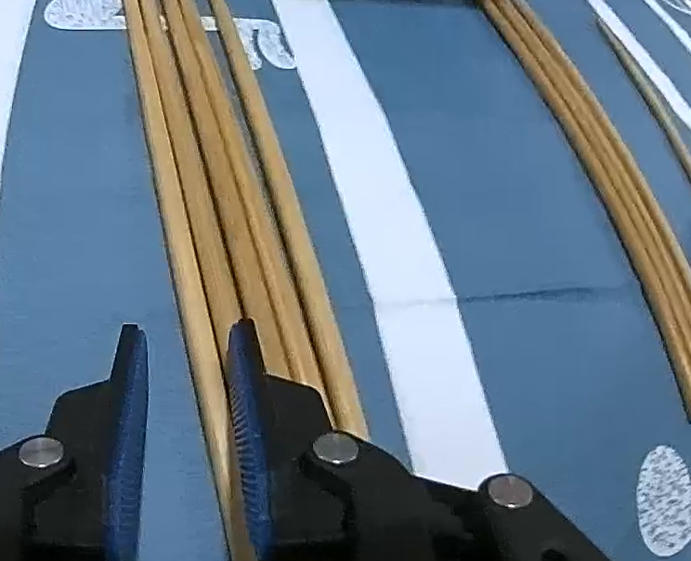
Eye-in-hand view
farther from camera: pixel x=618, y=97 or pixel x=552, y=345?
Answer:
pixel x=618, y=97
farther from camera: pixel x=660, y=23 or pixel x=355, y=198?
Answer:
pixel x=660, y=23
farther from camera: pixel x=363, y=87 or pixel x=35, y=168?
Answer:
pixel x=363, y=87
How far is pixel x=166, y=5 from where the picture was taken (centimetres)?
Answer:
~20.0 cm
